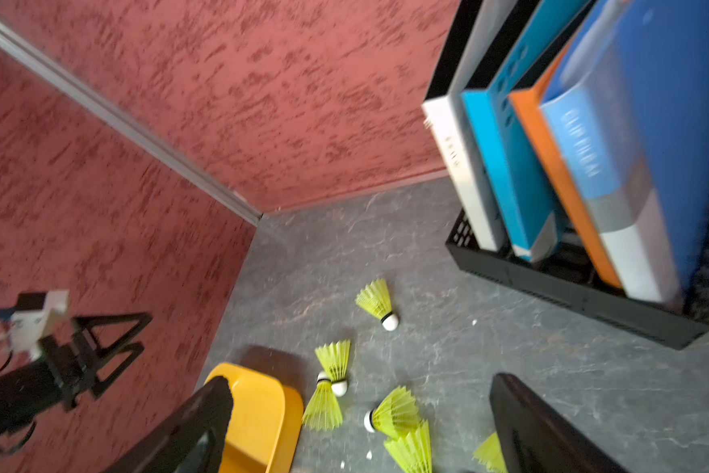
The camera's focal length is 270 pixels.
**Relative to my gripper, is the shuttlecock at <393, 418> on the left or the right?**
Easy: right.

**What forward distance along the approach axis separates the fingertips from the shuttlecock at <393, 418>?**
6.8 inches.

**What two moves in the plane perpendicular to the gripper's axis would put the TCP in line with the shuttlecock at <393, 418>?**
You'd move 1.8 inches to the right and 11.5 inches down.

